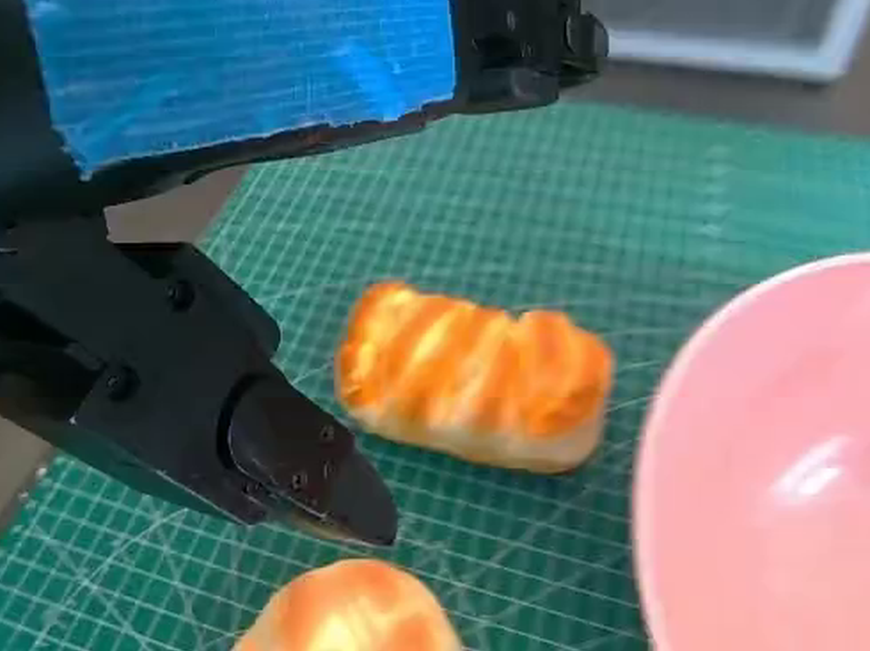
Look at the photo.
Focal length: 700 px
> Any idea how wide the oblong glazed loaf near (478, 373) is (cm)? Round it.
Approximately 6 cm.
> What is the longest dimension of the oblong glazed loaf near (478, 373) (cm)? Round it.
Approximately 11 cm.
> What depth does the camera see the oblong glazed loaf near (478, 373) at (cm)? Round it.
Approximately 26 cm.
